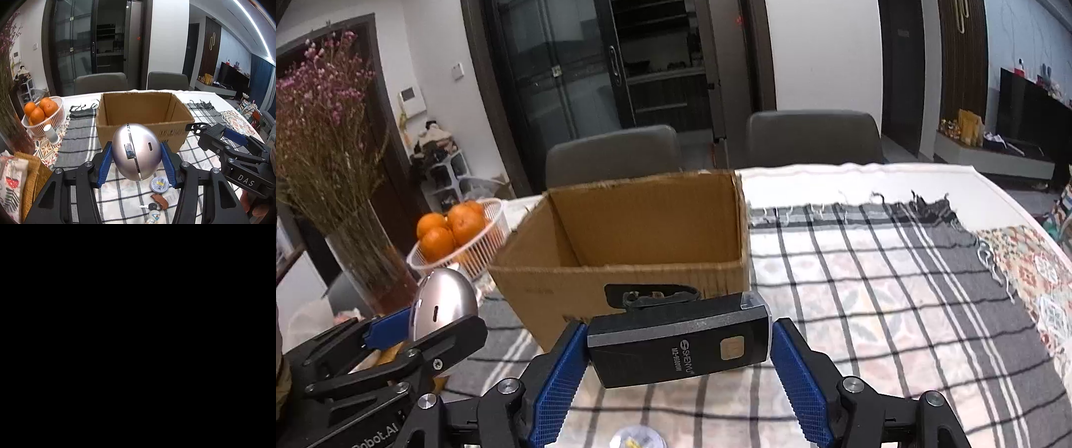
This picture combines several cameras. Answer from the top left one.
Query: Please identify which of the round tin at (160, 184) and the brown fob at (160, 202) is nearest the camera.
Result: brown fob
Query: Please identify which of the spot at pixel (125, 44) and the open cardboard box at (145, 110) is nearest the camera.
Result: open cardboard box at (145, 110)
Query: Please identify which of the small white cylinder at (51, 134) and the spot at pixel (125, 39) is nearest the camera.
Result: small white cylinder at (51, 134)
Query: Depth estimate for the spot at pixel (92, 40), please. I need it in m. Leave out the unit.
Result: 1.114
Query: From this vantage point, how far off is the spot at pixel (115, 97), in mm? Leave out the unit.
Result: 324
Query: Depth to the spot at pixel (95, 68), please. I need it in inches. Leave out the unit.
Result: 53.7
